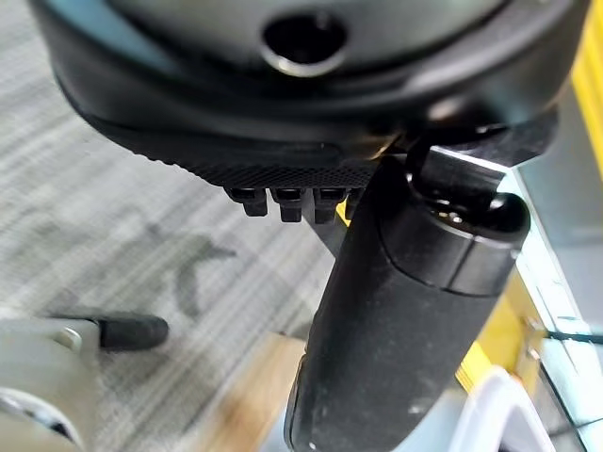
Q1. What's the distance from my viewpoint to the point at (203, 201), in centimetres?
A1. 62.2

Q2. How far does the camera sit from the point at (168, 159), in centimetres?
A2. 7.1

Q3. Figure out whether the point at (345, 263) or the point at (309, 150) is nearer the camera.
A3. point at (309, 150)

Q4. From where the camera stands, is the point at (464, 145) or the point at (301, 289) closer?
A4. point at (464, 145)

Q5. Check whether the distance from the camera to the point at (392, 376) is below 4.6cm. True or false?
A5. False.

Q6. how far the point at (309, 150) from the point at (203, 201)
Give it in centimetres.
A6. 60.9

